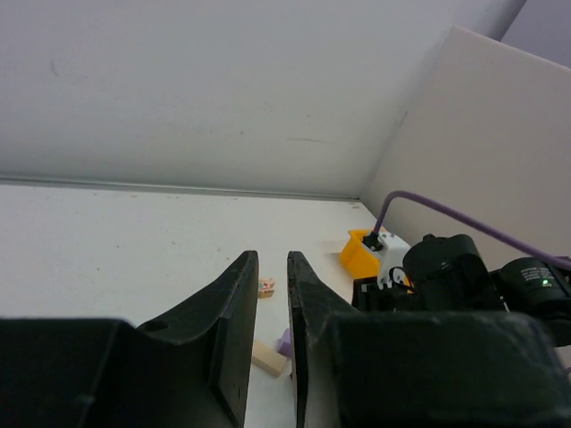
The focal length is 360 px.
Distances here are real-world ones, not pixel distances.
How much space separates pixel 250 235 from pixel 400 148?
54.7 centimetres

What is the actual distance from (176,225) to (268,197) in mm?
291

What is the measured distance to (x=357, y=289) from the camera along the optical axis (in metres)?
0.43

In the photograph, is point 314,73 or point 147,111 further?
point 314,73

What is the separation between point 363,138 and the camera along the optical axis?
3.339 ft

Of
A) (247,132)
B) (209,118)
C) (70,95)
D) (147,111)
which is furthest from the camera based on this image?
(247,132)

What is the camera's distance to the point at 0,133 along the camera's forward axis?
0.63 m

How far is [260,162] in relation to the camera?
0.92 meters

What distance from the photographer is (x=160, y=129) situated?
0.75 metres

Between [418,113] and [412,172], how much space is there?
16.1cm

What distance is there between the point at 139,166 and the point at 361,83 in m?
0.57

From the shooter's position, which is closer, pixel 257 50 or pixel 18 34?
pixel 18 34

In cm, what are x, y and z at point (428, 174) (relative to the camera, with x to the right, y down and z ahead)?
(38.2, -10.7, 96.3)

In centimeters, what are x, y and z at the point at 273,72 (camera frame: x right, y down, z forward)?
(-2.6, -30.9, 78.2)

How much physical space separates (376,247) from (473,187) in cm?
56.3

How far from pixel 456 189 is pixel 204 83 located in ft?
2.12

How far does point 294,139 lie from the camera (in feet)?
3.01

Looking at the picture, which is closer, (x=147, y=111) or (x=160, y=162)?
(x=147, y=111)

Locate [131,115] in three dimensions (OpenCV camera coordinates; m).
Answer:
(-0.306, -0.196, 0.709)

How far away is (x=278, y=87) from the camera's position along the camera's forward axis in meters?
0.81

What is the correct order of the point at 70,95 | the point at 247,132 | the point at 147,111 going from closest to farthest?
the point at 70,95 → the point at 147,111 → the point at 247,132

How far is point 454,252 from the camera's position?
12.69 inches

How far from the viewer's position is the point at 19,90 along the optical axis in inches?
23.87
